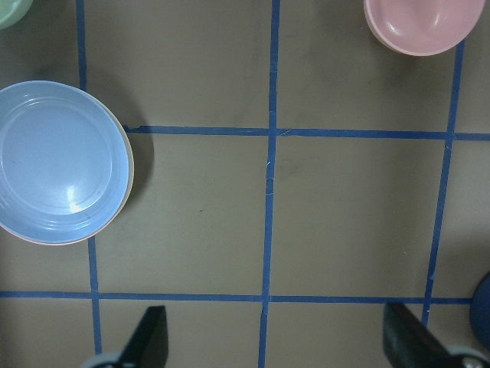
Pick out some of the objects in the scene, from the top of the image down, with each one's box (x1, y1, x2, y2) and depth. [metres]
- pink bowl: [364, 0, 485, 56]; 0.439 m
- light blue plate: [0, 81, 133, 245]; 0.469 m

